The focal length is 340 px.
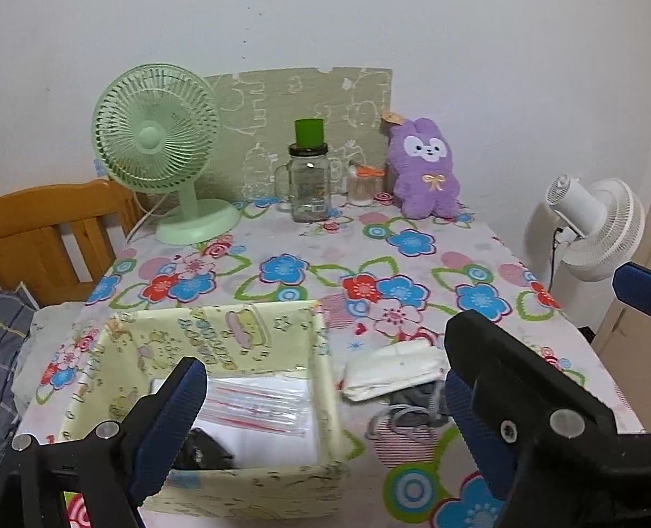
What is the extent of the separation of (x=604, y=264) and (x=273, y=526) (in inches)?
32.13

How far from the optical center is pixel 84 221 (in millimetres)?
672

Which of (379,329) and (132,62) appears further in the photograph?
(132,62)

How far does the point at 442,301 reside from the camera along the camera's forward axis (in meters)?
0.422

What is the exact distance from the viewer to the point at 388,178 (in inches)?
29.05

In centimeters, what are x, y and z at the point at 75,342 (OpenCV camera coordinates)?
(-34.2, 10.5, 35.9)

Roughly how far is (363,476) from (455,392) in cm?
20.9

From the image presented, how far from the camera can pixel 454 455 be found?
24.6 centimetres

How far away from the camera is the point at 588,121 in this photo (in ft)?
2.226

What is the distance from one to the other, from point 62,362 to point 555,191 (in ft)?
3.303

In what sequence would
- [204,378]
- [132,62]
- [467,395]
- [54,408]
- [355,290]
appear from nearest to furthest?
[467,395] < [204,378] < [54,408] < [355,290] < [132,62]

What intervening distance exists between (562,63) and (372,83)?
21.08 inches

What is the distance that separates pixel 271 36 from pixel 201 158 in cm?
30.7

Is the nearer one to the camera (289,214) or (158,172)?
(158,172)

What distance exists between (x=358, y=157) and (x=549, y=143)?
0.532m

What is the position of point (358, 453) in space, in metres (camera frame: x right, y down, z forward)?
(0.029, 0.162, 0.256)

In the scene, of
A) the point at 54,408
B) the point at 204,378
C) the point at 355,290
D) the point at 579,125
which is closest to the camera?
the point at 204,378

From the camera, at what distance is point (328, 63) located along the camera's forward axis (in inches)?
23.44

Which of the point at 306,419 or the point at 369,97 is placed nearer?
the point at 306,419

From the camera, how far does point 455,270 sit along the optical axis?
48.5 centimetres

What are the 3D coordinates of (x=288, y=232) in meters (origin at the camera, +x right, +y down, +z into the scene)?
(-0.065, -0.056, 0.595)

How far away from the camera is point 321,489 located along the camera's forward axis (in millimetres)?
164

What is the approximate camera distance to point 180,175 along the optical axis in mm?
488
